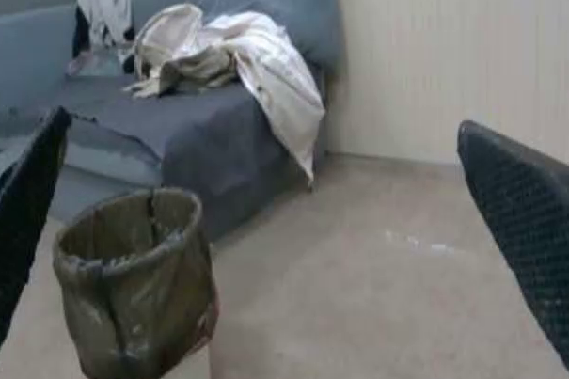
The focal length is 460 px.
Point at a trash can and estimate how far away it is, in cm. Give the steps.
Location: (140, 308)
Edge pixels: (66, 328), (216, 300)
Apparent size = √((216 − 66)² + (328 − 300)²) = 153 px
Actual size ≈ 22.4 cm
Distance = focal length × actual size / apparent size = 460 × 22.4 / 153 = 67.3 cm
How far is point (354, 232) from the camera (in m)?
1.178
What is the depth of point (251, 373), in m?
0.815
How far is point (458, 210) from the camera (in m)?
1.182
